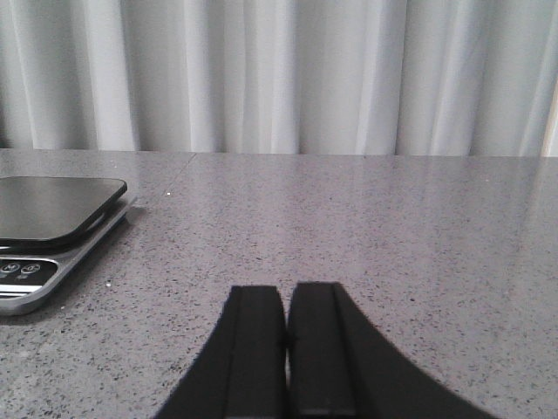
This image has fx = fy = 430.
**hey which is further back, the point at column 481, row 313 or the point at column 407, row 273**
point at column 407, row 273

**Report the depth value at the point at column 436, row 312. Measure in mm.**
307

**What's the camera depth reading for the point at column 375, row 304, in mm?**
317

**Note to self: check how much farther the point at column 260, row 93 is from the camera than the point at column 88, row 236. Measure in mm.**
361

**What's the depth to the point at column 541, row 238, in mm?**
424

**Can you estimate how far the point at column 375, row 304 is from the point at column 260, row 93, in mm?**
486

